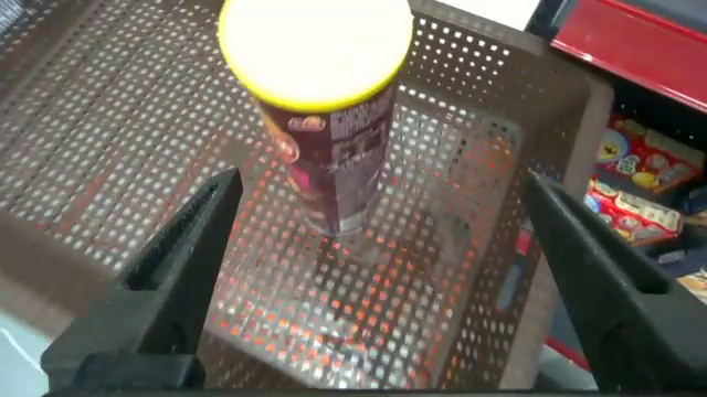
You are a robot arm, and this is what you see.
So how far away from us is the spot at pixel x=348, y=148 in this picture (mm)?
163
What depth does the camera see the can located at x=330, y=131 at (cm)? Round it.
15
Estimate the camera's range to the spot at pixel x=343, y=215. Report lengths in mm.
258
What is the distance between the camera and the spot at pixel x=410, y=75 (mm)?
349
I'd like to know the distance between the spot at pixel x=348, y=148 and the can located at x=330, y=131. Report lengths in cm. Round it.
2
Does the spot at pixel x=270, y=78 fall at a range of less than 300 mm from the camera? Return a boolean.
True
